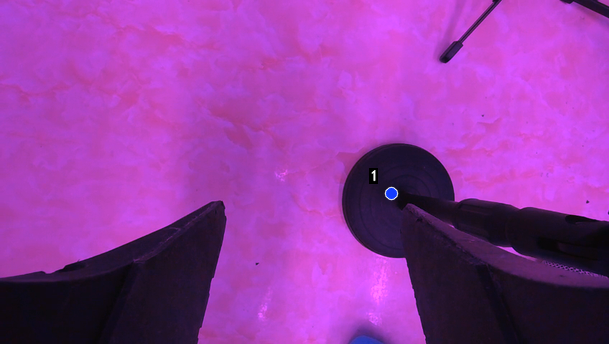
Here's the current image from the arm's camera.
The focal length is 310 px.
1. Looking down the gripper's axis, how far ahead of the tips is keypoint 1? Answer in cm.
8.8
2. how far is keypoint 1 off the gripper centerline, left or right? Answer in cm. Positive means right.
7.6
